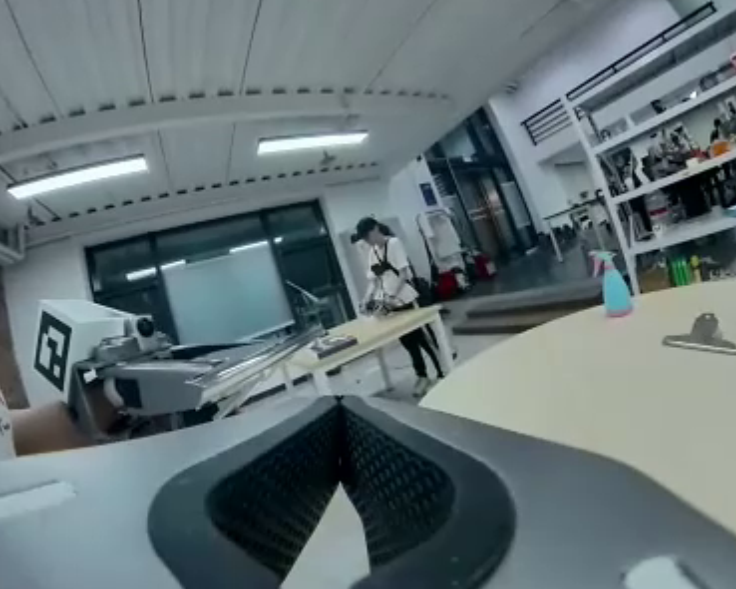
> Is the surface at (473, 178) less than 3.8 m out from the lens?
No
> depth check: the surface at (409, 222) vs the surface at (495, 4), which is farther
surface at (409, 222)
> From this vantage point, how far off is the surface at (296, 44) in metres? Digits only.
1.63
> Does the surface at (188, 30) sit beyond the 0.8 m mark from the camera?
Yes
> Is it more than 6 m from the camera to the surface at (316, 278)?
No
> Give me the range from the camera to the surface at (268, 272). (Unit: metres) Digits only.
4.04
